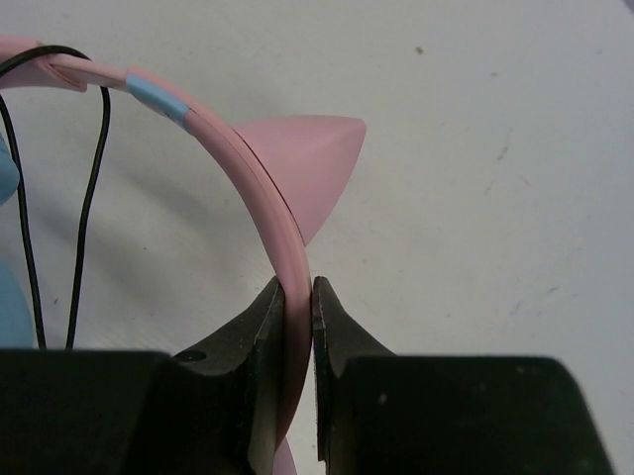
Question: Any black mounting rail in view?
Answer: no

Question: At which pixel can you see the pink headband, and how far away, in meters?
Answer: [253, 178], 0.119 metres

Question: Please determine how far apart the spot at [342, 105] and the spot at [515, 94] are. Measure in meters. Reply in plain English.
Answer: The distance separating the spot at [342, 105] and the spot at [515, 94] is roughly 0.159 metres.

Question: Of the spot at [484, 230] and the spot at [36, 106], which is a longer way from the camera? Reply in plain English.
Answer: Between the spot at [484, 230] and the spot at [36, 106], the greater distance from the camera belongs to the spot at [484, 230].

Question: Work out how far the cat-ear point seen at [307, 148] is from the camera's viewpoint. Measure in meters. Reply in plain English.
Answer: The cat-ear point seen at [307, 148] appears at a camera distance of 0.131 metres.

